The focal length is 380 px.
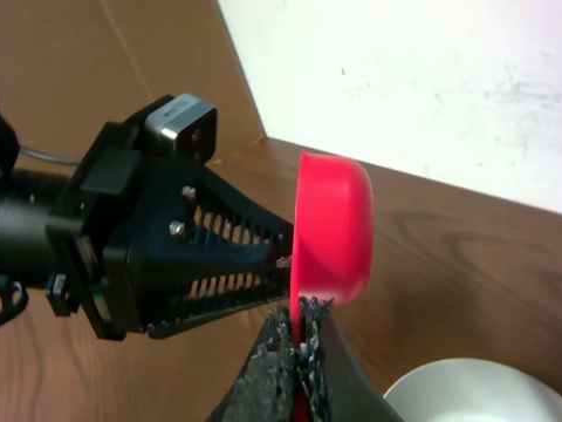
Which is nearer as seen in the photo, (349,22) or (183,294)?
(183,294)

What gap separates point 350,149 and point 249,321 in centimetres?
40.1

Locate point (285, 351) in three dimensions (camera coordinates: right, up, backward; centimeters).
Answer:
(0.1, -2.9, -7.8)

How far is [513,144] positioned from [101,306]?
46.9 centimetres

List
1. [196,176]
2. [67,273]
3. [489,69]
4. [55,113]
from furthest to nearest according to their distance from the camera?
[55,113]
[489,69]
[196,176]
[67,273]

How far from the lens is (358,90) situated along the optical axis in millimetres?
620

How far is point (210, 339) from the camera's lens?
0.45 m

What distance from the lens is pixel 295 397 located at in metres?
0.06

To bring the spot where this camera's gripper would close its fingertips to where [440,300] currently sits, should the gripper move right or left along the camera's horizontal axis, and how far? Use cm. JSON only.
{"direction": "right", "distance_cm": 16.4}

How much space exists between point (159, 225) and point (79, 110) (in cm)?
71.2

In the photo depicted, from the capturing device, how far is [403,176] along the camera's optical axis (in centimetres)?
61.2

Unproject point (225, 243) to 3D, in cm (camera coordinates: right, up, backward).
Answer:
(-2.4, -1.4, -16.7)

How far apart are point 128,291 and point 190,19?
791 mm

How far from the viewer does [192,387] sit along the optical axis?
1.329ft

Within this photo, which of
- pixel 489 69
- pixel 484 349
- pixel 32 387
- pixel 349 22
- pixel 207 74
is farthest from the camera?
pixel 207 74

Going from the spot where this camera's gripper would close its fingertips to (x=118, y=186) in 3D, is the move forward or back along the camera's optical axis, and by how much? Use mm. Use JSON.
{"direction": "forward", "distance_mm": 55}

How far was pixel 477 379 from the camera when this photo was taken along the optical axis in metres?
0.24

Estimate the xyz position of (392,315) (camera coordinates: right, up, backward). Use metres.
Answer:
(0.117, -0.110, -0.395)

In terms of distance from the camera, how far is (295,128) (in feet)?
2.77

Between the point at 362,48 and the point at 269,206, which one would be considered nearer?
the point at 362,48

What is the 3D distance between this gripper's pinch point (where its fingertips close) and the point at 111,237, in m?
0.09

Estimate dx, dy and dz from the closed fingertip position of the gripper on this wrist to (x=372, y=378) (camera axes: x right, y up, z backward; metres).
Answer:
(0.082, -0.119, -0.251)

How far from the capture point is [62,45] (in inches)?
27.66

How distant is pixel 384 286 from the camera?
431 millimetres

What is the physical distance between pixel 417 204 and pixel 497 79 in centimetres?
19.1

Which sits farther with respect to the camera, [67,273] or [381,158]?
[381,158]

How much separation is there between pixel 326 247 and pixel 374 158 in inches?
23.73
